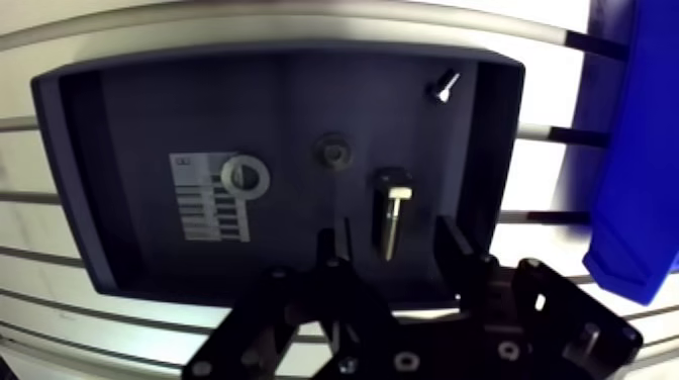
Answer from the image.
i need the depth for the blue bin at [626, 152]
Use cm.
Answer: Around 15.6cm
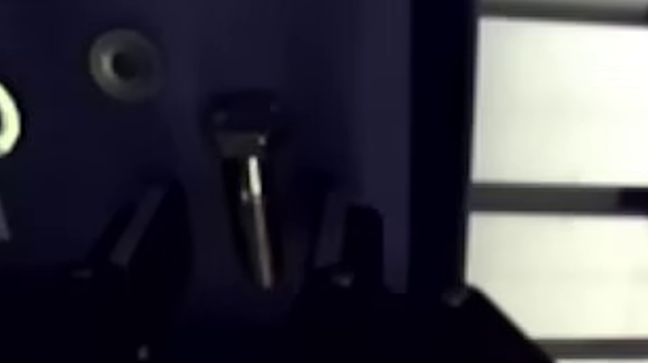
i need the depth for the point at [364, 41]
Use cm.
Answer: Around 16.6cm
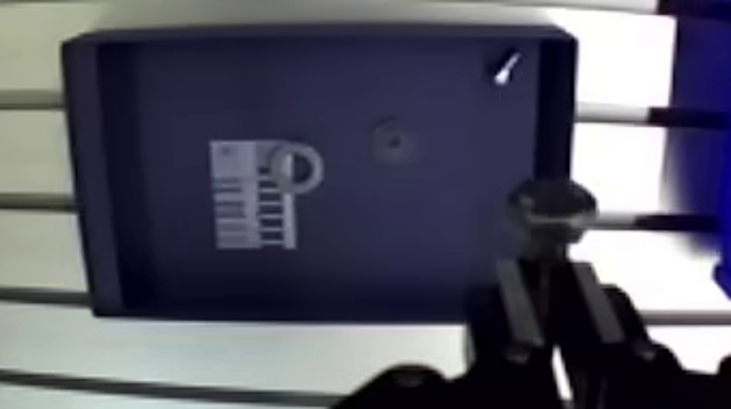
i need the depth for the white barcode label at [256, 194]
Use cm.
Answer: Around 36.3cm
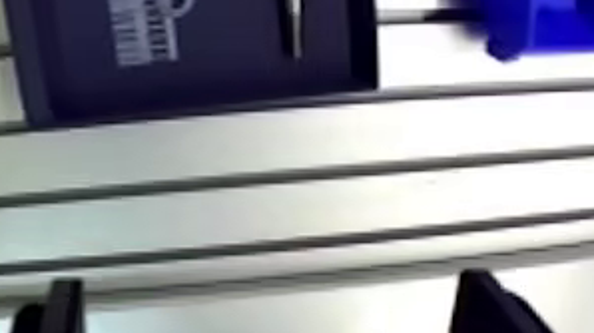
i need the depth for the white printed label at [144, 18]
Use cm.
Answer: Around 43.7cm
